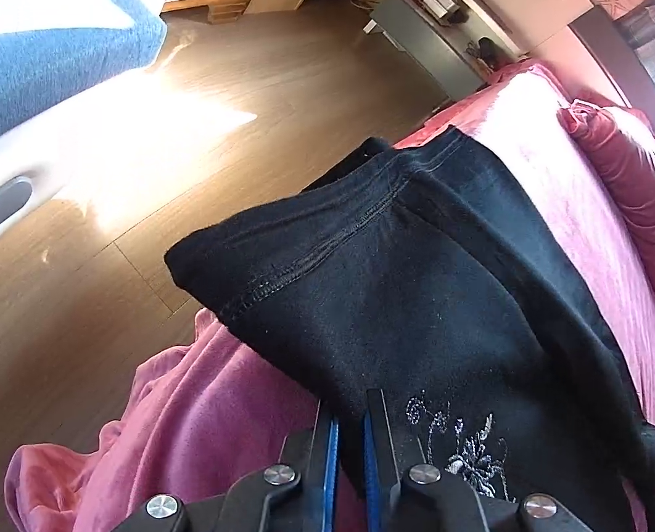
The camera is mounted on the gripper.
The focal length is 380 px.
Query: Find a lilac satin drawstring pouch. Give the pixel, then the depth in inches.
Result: not visible
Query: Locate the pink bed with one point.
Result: (562, 175)
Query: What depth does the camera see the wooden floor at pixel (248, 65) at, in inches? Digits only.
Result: 37.9
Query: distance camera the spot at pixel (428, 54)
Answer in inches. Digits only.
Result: 51.6
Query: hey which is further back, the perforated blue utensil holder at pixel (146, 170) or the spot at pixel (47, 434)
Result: no perforated blue utensil holder in this image
